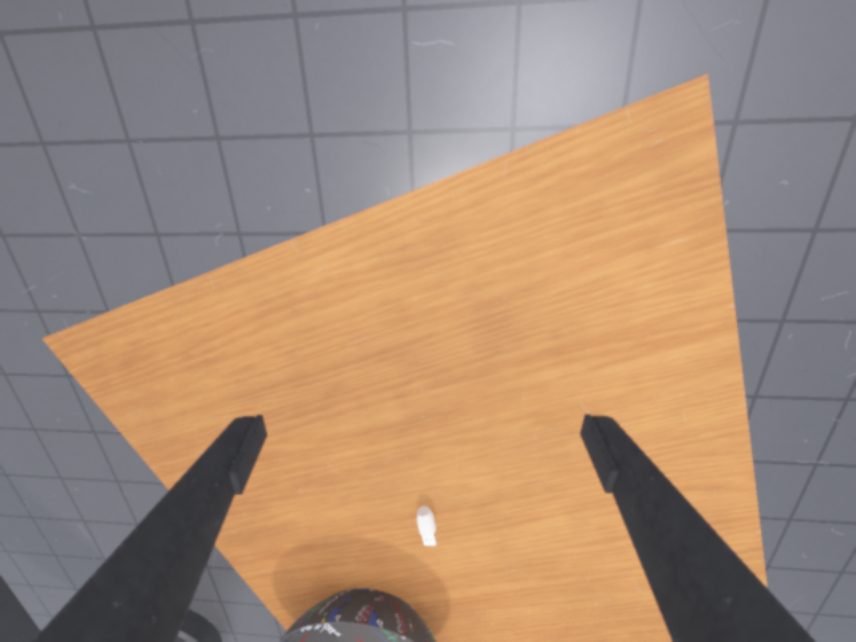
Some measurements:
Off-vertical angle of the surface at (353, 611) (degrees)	21
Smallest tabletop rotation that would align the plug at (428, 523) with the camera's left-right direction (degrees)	80
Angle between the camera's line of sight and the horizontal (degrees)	64
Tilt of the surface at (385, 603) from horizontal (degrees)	53
